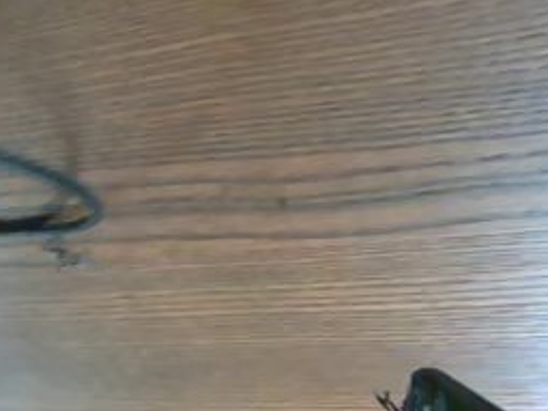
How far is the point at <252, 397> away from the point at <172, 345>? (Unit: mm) 34 mm.
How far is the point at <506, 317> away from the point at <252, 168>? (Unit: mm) 90 mm.
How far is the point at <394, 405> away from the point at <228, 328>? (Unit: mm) 61 mm.
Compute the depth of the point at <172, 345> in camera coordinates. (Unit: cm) 25.9 cm.
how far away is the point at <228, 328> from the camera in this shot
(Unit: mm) 252 mm.
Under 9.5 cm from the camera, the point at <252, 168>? No.
